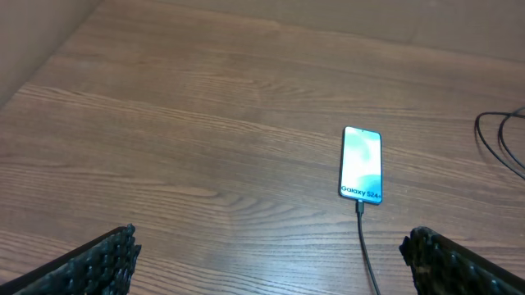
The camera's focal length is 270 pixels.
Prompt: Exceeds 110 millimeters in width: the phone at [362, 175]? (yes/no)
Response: No

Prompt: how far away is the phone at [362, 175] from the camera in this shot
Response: 48.5 centimeters

